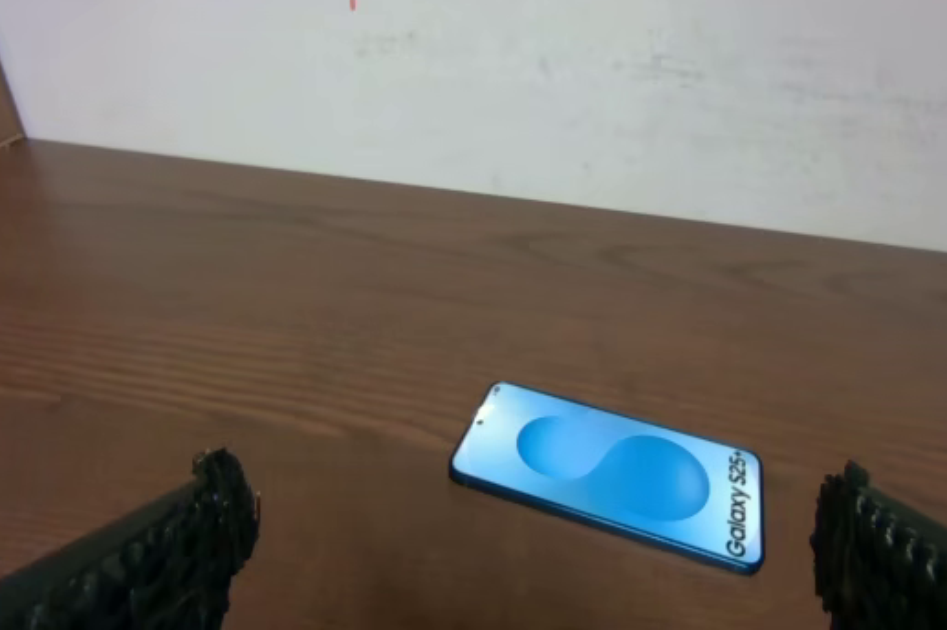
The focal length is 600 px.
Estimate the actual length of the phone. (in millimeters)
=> I'd put the phone at 157 millimetres.
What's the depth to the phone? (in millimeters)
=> It's 308 millimetres away.
